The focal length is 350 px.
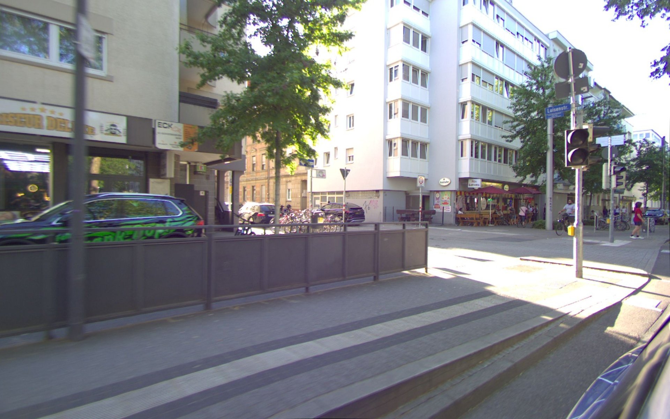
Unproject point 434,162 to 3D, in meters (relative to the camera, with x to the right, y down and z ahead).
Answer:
(7.98, -3.15, 26.65)

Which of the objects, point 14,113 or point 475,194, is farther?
point 475,194

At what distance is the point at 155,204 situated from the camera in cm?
768

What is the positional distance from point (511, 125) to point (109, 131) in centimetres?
2897

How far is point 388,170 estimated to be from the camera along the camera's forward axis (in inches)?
1011

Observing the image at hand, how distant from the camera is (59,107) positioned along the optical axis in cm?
860

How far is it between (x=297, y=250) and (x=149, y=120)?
7707mm

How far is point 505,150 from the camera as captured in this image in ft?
92.8

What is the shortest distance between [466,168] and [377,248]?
70.9 feet

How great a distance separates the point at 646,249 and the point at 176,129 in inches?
652

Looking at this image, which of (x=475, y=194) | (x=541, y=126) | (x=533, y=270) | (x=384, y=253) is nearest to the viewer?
(x=384, y=253)

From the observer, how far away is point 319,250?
5.01m

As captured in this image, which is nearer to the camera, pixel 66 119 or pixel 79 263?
pixel 79 263

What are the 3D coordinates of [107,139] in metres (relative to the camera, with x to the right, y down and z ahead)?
(-5.97, -1.70, 9.26)

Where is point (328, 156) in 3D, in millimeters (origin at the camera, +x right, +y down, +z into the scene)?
(-207, -4205, 31155)

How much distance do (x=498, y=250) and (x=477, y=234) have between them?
6.78 metres

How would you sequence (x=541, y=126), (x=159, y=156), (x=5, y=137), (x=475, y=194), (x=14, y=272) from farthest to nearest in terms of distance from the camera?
(x=475, y=194), (x=541, y=126), (x=159, y=156), (x=5, y=137), (x=14, y=272)

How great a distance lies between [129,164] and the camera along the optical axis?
43.4 feet

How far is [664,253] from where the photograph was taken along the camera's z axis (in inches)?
451

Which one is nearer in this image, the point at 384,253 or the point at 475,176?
the point at 384,253

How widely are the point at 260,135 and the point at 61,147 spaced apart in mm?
5679

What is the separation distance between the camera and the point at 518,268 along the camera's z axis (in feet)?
26.1

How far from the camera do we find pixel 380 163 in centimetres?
2576
